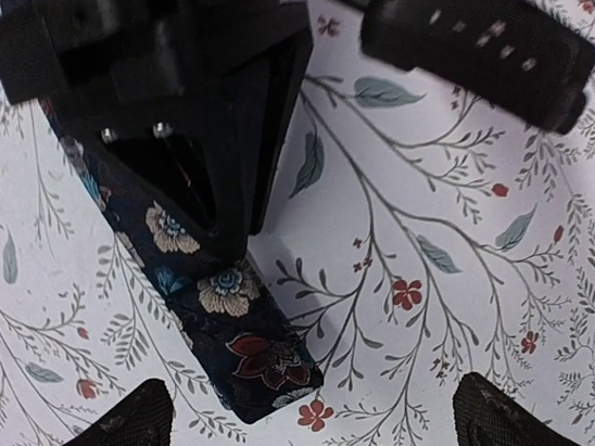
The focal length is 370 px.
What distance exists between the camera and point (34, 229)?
0.14m

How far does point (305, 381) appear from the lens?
13.2 centimetres

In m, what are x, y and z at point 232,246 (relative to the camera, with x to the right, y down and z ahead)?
(-0.023, 0.008, 0.130)

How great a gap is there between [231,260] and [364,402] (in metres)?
0.10

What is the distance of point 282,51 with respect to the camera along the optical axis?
101 millimetres

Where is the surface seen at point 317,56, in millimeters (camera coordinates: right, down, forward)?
(8, -71, 147)

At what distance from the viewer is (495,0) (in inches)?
2.01

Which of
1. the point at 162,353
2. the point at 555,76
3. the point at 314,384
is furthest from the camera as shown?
the point at 162,353

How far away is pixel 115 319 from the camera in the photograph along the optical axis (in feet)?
0.50

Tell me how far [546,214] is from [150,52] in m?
0.20

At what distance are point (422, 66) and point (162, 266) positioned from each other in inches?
4.72

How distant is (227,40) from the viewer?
0.07m

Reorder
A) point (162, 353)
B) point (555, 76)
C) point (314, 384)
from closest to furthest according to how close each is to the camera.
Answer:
point (555, 76) → point (314, 384) → point (162, 353)

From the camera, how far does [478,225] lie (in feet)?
0.54

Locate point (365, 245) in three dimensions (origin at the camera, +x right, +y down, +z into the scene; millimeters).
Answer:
(29, 10, 159)

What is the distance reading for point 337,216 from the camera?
0.16 metres

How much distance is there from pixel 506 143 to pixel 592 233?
3.43 inches

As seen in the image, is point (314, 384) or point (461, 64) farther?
point (314, 384)

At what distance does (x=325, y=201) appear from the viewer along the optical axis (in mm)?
155

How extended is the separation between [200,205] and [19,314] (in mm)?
118

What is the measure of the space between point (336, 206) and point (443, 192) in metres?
0.05

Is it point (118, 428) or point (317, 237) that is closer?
point (118, 428)

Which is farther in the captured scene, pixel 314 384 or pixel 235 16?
pixel 314 384
